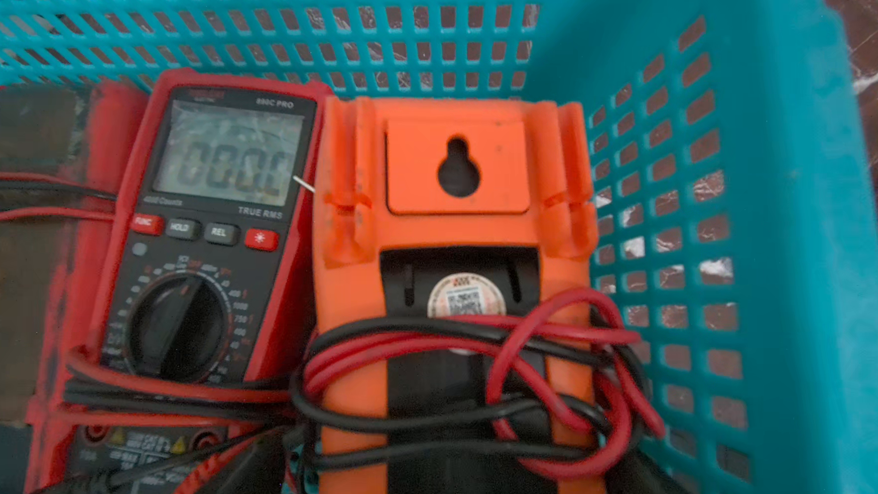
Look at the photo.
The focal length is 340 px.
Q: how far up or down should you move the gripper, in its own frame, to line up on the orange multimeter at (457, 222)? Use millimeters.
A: 57 millimeters up
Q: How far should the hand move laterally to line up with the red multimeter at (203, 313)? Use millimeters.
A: 88 millimeters left
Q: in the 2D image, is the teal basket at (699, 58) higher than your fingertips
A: yes
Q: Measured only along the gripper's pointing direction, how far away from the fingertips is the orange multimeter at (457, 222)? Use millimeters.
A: ~21 millimeters
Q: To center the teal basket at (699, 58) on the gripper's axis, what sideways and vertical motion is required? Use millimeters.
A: 74 millimeters right, 93 millimeters up
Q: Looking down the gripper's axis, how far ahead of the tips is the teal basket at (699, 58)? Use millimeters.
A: ~48 millimeters
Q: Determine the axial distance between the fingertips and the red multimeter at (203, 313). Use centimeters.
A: ~4.0 centimeters
